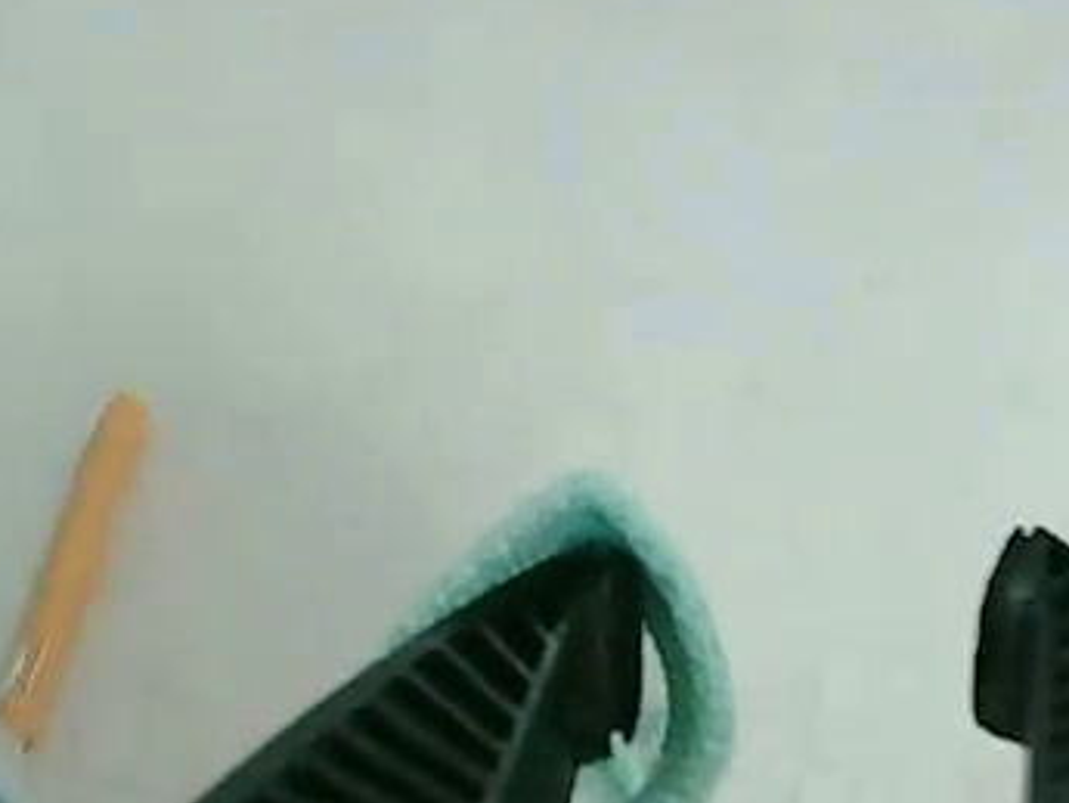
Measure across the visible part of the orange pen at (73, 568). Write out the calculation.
True size: about 8.2 cm
Edge pixels: (11, 736), (136, 399)
Size in the image = sqrt((136 - 11)^2 + (736 - 399)^2) = 359 px
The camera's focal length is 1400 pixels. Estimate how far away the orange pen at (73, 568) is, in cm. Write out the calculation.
Depth = focal length * true size / size in the image = 1400 * 8.2 / 359 = 32.0 cm
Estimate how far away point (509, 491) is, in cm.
33.6
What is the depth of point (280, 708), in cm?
31.5
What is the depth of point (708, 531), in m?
0.329
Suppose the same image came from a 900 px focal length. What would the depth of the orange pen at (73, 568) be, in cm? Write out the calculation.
Depth = focal length * true size / size in the image = 900 * 8.2 / 359 = 20.6 cm
